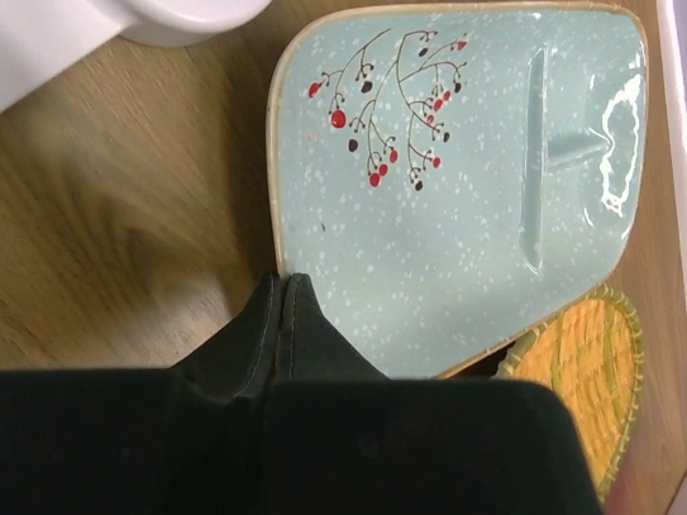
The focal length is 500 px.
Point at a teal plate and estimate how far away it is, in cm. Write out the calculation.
Pixel: (454, 146)
Edges: (457, 5), (457, 367)
Span in pixels = 367 - 5 = 362 px
Actual span ≈ 13.8 cm
Depth = focal length × actual span / span in pixels = 500 × 13.8 / 362 = 19.1 cm
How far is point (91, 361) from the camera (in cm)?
14.4
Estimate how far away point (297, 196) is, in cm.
16.2
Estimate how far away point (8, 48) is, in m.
0.103
